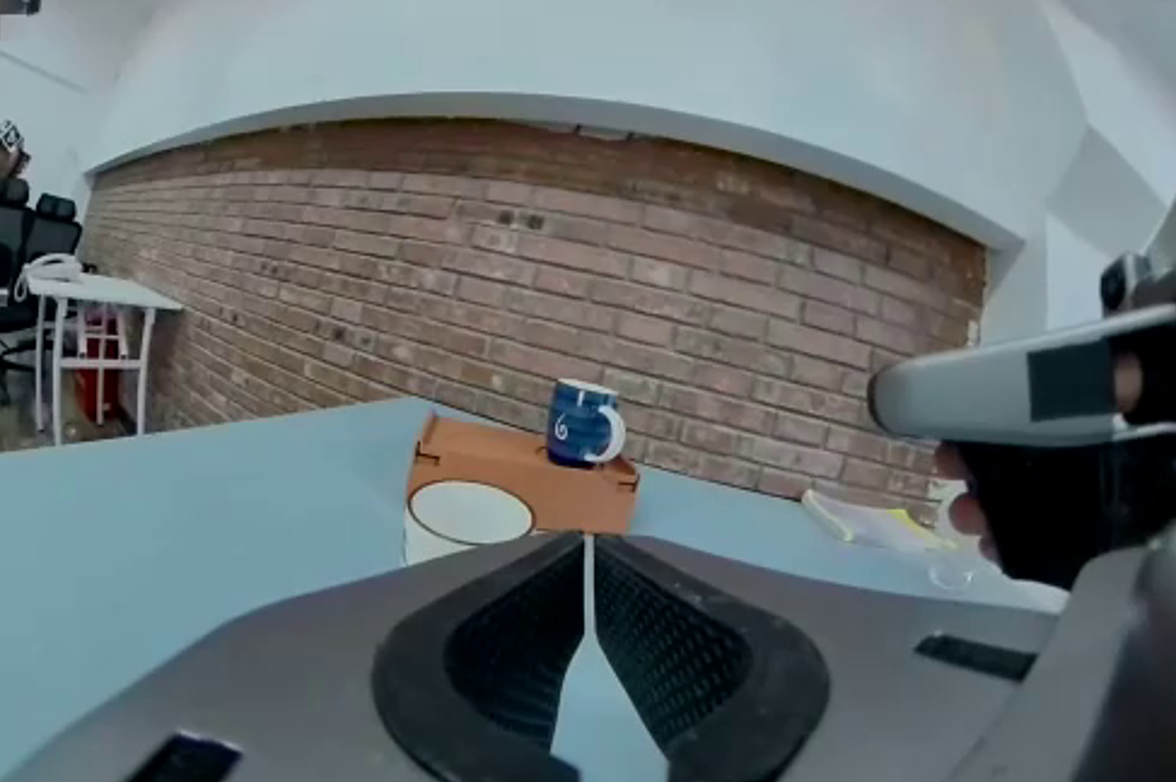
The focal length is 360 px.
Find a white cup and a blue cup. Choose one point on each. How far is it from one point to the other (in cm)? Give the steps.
White cup: pixel (469, 517), depth ≈ 20.1 cm
Blue cup: pixel (585, 428), depth ≈ 37.6 cm
Offset in the image plane ≈ 7.4 cm
Depth offset = 37.6 - 20.1 = 17.5 cm
Distance = sqrt(offset in the image plane^2 + depth offset^2) = sqrt(7.4^2 + 17.5^2) = 19.0 cm
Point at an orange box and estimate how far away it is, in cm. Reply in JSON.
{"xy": [525, 474], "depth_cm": 35.2}
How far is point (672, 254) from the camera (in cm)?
70.2
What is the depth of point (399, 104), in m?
0.700
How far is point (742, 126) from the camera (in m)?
0.552
